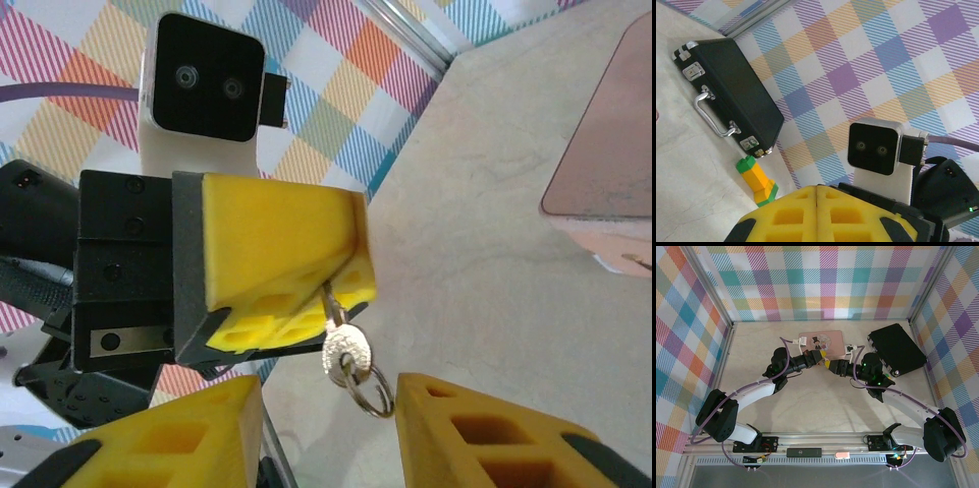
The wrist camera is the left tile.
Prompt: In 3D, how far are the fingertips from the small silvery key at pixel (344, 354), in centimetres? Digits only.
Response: 1.2

